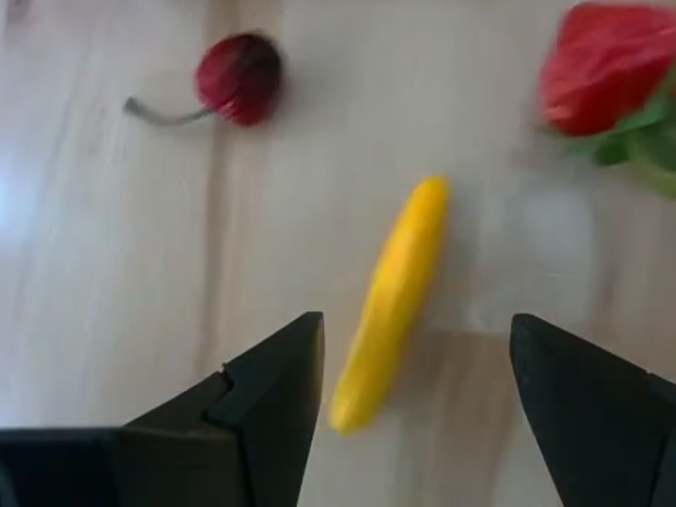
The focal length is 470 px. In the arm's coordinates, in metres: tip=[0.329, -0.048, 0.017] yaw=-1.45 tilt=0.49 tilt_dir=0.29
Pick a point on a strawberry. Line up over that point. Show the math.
Strawberry: at (621, 106)
Going straight down, the gripper lands at: (419, 331)
Gap right in the picture ≈ 0.043 m
Gap up in the picture ≈ 0.048 m
Picture right, in the arm's axes = (cos(yaw), sin(yaw)) = (cos(-1.45), sin(-1.45)) = (0.121, -0.993)
Picture up, in the arm's axes = (-sin(yaw), cos(yaw)) = (0.993, 0.121)
Move = gap right × picture right + gap up × picture up = 0.043 × (0.121, -0.993) + 0.048 × (0.993, 0.121) = (0.053, -0.037) m
Goal = tip + move = (0.329, -0.048) + (0.053, -0.037) = (0.382, -0.085) m
Distance to move = √(0.053² + (-0.037)²) = 0.065 m
Already lined up (within 0.02 m)? 0.065 ≥ 0.02, so no
